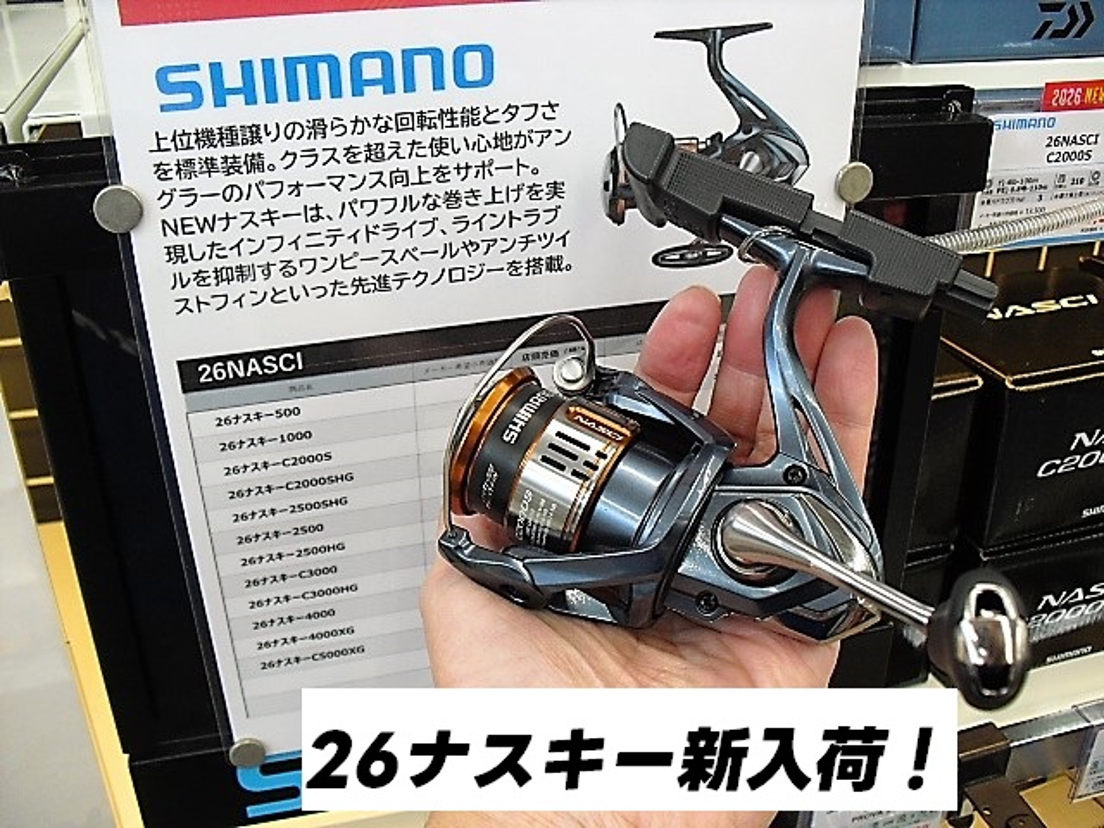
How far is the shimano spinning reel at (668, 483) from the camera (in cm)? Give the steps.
Edges: (457, 418), (1030, 666)
True span ≈ 14.8 cm
Span in pixels = √((1030 - 457)² + (666 - 418)²) = 624 px
Focal length ≈ 1150 px
Distance from the camera = focal length · true span / span in pixels = 1150 · 14.8 / 624 = 27.3 cm
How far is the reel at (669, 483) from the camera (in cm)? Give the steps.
Edges: (444, 490), (1027, 620)
True span ≈ 14.1 cm
Span in pixels = √((1027 - 444)² + (620 - 490)²) = 597 px
Distance from the camera = focal length · true span / span in pixels = 1150 · 14.1 / 597 = 27.2 cm
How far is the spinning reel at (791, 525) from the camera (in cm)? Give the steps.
Edges: (442, 495), (1028, 629)
True span ≈ 14.3 cm
Span in pixels = √((1028 - 442)² + (629 - 495)²) = 601 px
Distance from the camera = focal length · true span / span in pixels = 1150 · 14.3 / 601 = 27.4 cm
